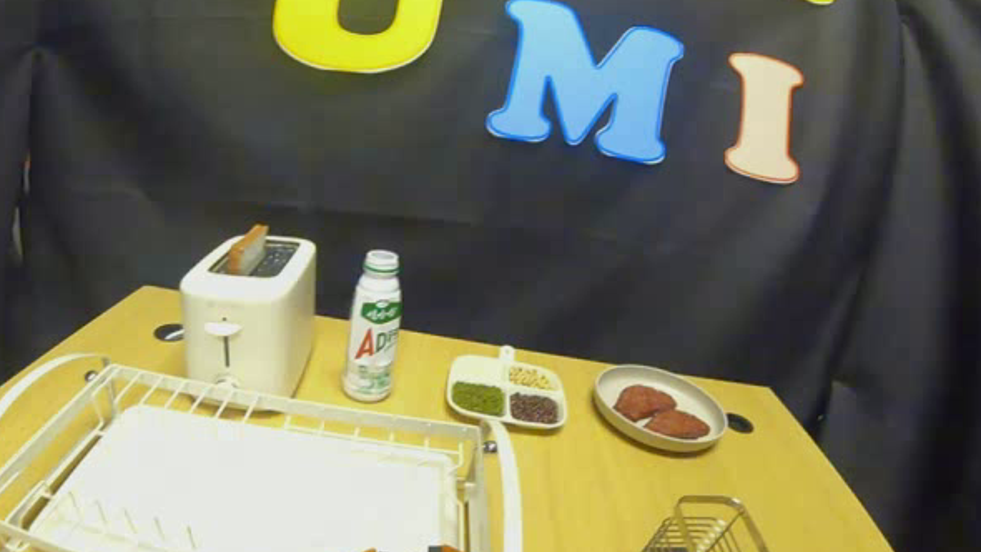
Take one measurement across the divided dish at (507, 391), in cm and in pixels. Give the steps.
Physical span ≈ 16.2 cm
Edges: (450, 373), (566, 402)
Span in the image = √((566 − 450)² + (402 − 373)²) = 120 px
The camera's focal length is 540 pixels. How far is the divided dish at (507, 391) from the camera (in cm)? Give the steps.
Distance from the camera = focal length × physical span ÷ span in the image = 540 × 16.2 ÷ 120 = 72.9 cm
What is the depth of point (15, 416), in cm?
48.1
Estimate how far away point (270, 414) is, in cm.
57.2
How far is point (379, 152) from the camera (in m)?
0.86
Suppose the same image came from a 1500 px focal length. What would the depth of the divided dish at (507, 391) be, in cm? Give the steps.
Distance from the camera = focal length × physical span ÷ span in the image = 1500 × 16.2 ÷ 120 = 202.5 cm
